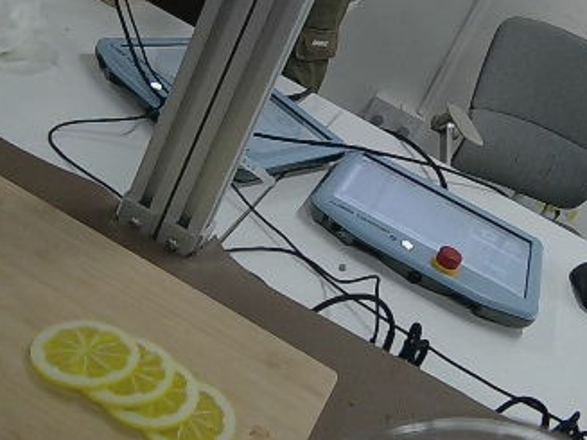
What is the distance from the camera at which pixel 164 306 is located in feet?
1.849

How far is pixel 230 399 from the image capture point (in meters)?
0.517

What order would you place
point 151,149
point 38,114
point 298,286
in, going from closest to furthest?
1. point 151,149
2. point 298,286
3. point 38,114

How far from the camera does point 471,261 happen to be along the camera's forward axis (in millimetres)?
989

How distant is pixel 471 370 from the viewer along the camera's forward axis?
0.852m

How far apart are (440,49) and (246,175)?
5.253 ft

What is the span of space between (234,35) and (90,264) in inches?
7.06

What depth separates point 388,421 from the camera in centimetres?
58.2

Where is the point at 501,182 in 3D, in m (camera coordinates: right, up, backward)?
(0.522, 0.093, -2.043)

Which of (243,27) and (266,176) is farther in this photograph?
(266,176)

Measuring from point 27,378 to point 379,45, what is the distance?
7.005 ft

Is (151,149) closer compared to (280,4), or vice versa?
(280,4)

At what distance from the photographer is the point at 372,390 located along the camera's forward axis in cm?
60.3

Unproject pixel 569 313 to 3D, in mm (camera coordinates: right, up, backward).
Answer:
(355, -121, -1048)

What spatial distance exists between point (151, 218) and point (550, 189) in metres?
1.609

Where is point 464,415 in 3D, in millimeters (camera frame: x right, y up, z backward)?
(124, -142, -605)

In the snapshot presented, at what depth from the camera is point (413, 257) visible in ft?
3.084

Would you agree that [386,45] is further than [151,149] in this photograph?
Yes

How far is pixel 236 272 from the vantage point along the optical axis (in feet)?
2.106

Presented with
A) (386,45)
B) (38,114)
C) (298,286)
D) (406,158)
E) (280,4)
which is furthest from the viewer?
(386,45)

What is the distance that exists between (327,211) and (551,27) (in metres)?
1.239

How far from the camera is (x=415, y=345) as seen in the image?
70.9 cm

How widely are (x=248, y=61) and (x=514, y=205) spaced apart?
0.800m
